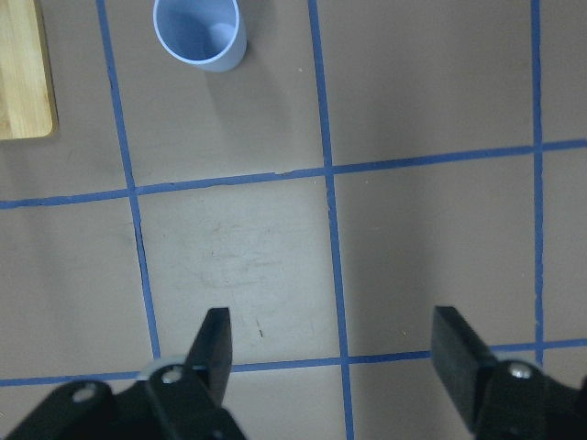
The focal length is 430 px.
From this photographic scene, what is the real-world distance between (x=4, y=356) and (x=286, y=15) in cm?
55.8

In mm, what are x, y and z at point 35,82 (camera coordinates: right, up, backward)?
(-307, 157, -493)

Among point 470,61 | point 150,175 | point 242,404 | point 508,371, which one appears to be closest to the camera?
point 508,371

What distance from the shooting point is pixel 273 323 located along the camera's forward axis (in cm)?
53.5

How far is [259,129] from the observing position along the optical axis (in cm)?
49.9

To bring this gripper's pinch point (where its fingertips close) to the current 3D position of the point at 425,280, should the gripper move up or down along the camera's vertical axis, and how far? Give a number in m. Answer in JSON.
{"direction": "down", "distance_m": 0.037}

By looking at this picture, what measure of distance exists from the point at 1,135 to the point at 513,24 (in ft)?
1.962

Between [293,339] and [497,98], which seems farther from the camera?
[293,339]

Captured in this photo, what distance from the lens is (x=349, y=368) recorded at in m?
0.540

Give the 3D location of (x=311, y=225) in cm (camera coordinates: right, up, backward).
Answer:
(1.2, -0.9, -51.4)

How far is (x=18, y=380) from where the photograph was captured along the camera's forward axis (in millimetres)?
563

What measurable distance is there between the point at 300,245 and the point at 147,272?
194mm

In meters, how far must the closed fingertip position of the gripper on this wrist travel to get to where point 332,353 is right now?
0.402

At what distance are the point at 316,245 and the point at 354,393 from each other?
0.199 meters

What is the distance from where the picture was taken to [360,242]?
514 millimetres

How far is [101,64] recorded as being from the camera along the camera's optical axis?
0.495 meters

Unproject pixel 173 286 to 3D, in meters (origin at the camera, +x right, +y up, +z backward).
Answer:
(-0.158, -0.085, -0.533)

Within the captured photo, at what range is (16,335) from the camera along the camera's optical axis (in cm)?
55.3

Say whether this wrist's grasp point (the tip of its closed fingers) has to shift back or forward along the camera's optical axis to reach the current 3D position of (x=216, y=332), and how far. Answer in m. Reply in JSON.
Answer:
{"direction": "back", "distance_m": 0.026}

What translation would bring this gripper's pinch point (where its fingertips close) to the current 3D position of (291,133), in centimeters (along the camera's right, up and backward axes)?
(-2.3, 13.7, -33.9)

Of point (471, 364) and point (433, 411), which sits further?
point (433, 411)

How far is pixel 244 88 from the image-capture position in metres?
0.492

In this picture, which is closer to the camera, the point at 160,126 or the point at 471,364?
the point at 471,364

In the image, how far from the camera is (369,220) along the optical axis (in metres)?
0.510

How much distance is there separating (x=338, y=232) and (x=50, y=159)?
0.357 meters

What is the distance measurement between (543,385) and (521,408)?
1.3cm

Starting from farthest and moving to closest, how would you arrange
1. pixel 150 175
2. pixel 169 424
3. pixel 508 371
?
pixel 150 175
pixel 508 371
pixel 169 424
